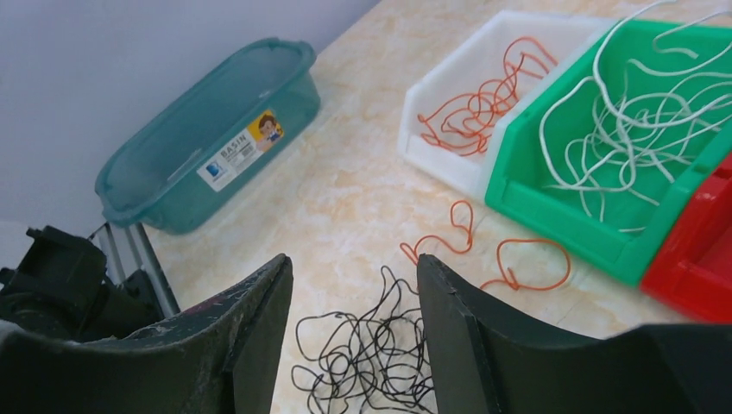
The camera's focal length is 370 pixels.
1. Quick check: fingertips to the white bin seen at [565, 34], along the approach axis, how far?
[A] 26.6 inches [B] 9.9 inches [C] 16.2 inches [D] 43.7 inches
[B]
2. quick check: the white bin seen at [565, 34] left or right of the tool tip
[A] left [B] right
[B]
